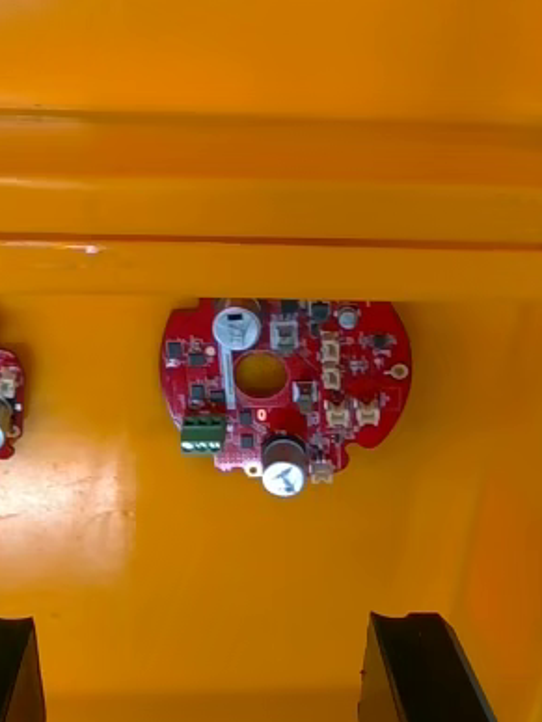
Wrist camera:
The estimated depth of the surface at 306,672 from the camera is 35.9 cm.
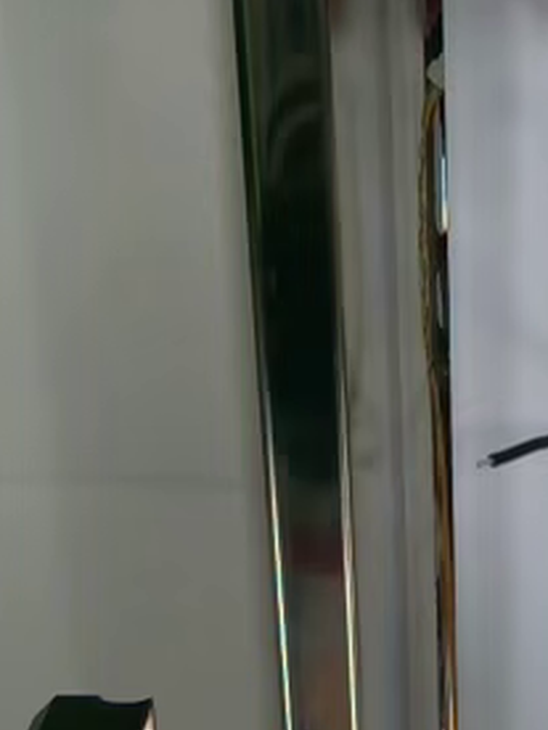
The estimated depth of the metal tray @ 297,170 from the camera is 12.9 cm.
